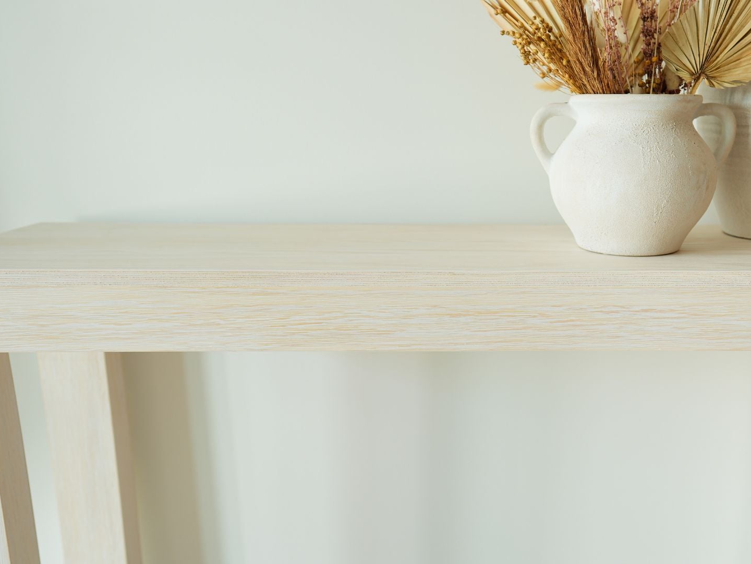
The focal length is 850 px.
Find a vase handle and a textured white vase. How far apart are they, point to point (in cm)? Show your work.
Vase handle: pixel (541, 129), depth ≈ 107.9 cm
Textured white vase: pixel (633, 168), depth ≈ 98.8 cm
Gap in the image plane ≈ 11.7 cm
Depth gap = 107.9 - 98.8 = 9.1 cm
Distance = √(gap in the image plane² + depth gap²) = √(11.7² + 9.1²) = 14.8 cm
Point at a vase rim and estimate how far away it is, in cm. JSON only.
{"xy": [637, 98], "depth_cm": 98.7}
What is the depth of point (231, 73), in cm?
126.0
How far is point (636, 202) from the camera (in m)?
0.995
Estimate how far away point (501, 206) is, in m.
1.327
